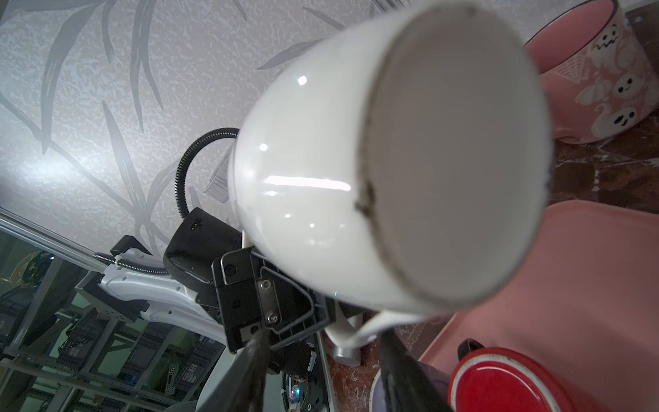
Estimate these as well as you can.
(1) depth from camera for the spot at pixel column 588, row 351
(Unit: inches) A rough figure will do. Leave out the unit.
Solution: 8
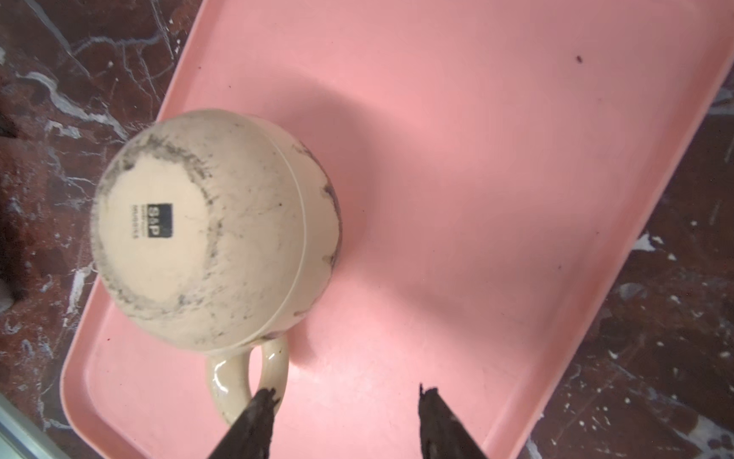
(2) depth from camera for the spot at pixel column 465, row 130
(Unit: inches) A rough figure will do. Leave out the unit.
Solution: 7
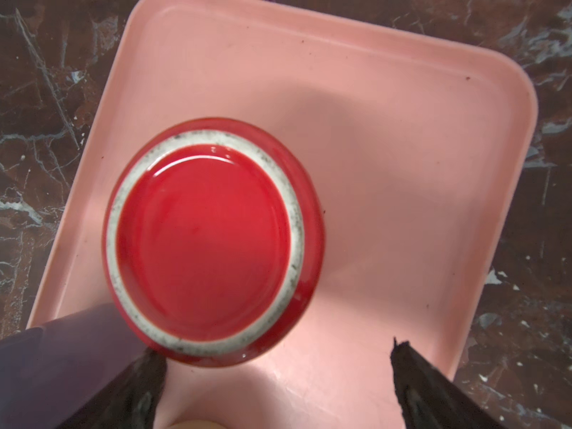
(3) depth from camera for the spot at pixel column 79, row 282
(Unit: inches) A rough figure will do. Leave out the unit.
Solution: 7
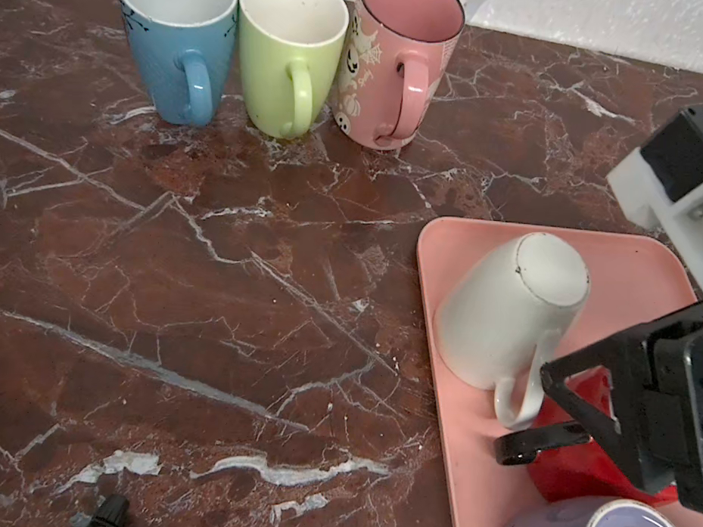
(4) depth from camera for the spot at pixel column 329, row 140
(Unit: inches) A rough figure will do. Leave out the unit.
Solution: 19
